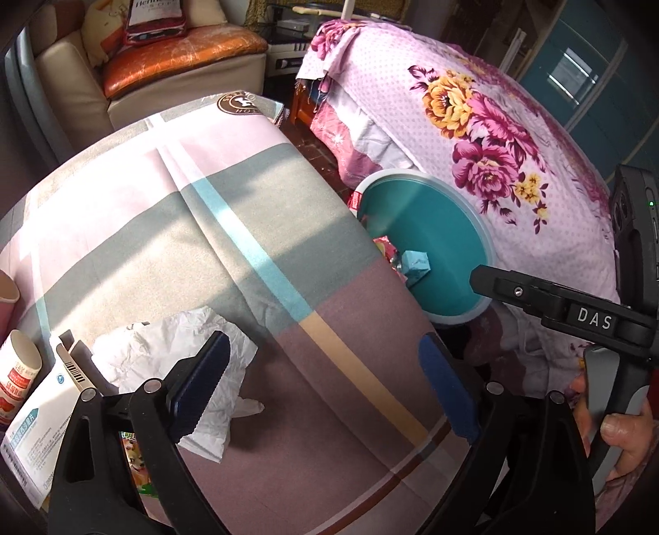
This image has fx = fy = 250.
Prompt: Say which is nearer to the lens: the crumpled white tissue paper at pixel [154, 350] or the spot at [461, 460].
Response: Pretty sure it's the crumpled white tissue paper at pixel [154, 350].

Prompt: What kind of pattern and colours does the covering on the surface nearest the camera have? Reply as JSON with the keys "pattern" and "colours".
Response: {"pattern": "wide stripes or plaid", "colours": ["pink", "grey", "mauve", "light blue", "tan"]}

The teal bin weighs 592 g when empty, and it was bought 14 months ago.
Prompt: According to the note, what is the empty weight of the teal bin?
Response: The teal bin weighs 592 g when empty.

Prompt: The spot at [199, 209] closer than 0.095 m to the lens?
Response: No.

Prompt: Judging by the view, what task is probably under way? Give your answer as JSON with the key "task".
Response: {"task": "clearing rubbish from the table into the bin"}

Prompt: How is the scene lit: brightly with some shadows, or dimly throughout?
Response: Brightly, with some shadows

